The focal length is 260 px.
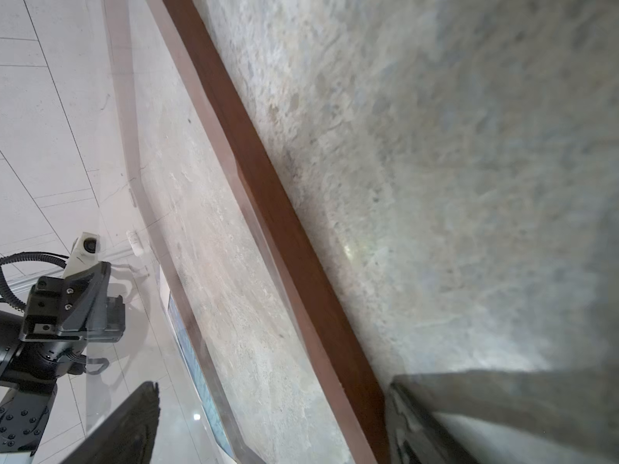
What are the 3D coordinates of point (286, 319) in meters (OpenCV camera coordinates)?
(-0.014, 0.046, 0.141)

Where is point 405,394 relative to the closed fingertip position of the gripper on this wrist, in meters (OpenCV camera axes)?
(0.047, -0.004, 0.002)

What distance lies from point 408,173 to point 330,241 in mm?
38

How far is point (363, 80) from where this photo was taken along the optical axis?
0.247ft

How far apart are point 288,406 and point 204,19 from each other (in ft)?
0.711

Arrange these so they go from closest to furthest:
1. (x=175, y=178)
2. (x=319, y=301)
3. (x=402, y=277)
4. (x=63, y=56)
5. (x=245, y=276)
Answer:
(x=402, y=277)
(x=319, y=301)
(x=245, y=276)
(x=175, y=178)
(x=63, y=56)

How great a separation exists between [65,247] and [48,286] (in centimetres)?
60.0

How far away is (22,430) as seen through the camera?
270mm

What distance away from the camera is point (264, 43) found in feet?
0.326

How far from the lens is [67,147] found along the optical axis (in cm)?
49.6

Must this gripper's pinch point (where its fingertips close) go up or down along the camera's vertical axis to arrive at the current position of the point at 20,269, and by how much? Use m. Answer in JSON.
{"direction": "down", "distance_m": 0.044}

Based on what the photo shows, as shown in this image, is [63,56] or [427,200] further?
[63,56]

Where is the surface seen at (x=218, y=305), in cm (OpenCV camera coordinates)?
(-8.9, 6.7, 23.9)

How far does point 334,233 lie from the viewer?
3.87 inches

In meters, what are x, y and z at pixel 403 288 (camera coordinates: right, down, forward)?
(0.028, 0.016, 0.082)

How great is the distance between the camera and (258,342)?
0.183 meters

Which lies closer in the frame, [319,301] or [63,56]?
[319,301]

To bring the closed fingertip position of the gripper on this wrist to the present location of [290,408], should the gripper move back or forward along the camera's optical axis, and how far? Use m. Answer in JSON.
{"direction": "forward", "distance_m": 0.081}

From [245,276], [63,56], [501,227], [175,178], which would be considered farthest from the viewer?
[63,56]

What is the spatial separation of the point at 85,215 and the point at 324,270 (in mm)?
841

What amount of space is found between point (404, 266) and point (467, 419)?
0.143ft

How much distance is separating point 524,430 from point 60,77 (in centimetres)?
65.2

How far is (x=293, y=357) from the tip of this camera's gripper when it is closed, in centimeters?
5.9

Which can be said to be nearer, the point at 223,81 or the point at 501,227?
the point at 501,227

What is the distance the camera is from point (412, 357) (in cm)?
8.7

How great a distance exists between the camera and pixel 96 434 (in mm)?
58

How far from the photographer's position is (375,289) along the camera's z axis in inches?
3.56
